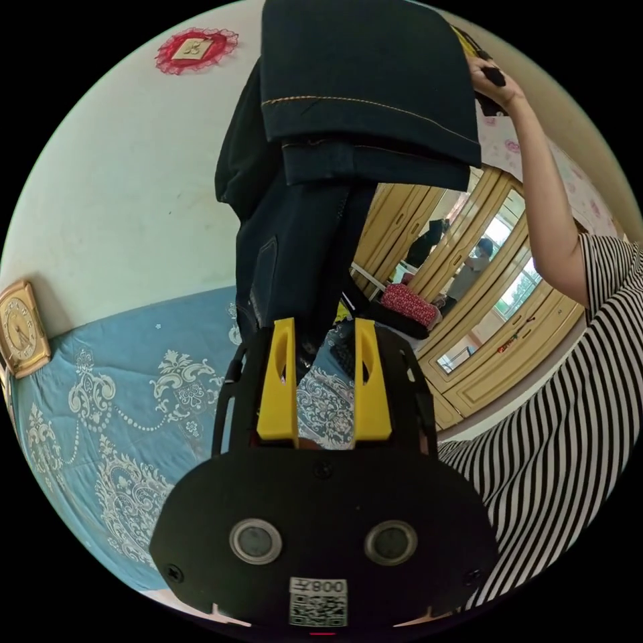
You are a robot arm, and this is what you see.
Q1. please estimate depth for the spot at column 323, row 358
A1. 671 millimetres

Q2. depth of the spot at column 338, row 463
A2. 48 millimetres

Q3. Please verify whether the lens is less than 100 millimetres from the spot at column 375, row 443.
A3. Yep

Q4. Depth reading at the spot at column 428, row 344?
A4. 1080 millimetres

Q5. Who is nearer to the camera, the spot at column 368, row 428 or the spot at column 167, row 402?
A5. The spot at column 368, row 428

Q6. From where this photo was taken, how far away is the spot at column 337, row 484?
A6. 43 millimetres

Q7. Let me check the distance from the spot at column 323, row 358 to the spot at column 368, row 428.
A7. 613 millimetres

